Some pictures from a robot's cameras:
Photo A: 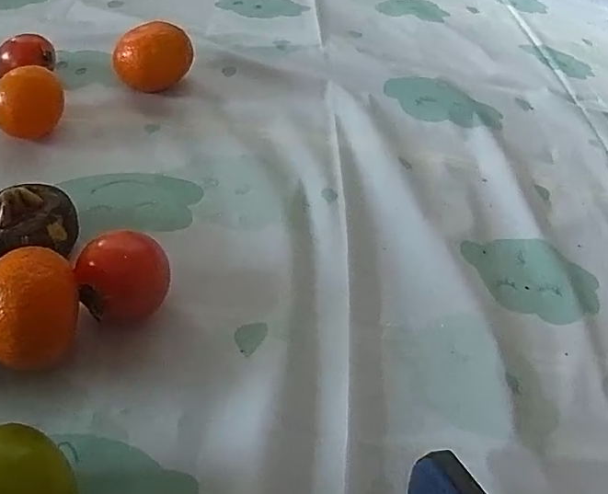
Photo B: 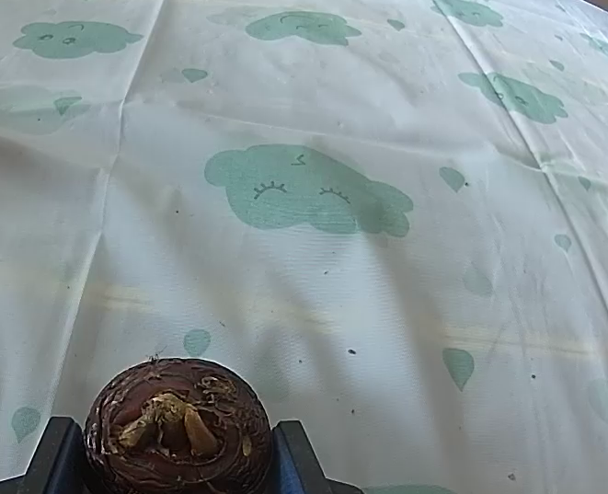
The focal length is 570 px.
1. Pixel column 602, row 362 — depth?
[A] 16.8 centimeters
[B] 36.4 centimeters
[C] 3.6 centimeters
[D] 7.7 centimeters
[A]
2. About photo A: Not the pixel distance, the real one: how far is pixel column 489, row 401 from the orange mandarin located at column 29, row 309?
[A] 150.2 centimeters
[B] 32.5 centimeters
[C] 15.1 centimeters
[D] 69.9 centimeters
[C]
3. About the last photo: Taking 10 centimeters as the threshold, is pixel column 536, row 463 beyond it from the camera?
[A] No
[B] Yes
[B]
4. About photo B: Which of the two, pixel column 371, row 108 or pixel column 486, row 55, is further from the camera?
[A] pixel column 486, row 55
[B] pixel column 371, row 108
[A]
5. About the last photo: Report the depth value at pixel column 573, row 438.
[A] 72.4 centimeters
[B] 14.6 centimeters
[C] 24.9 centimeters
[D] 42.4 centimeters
[B]
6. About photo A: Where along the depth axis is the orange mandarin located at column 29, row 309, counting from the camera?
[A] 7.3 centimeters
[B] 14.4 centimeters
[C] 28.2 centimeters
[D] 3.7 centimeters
[B]
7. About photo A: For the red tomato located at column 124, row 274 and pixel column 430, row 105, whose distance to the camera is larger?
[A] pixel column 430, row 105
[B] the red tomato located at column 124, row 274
[A]
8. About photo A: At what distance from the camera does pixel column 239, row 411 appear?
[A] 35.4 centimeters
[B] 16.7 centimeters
[B]
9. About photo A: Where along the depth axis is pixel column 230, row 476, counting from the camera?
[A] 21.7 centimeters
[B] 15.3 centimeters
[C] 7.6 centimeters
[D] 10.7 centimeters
[B]
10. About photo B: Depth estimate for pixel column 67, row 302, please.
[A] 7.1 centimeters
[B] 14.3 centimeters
[B]
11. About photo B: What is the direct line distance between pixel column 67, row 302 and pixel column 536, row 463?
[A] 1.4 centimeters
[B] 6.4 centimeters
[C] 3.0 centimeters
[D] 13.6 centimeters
[D]
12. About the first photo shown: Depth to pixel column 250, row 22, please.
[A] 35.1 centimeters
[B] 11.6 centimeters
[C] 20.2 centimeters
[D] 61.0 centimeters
[A]
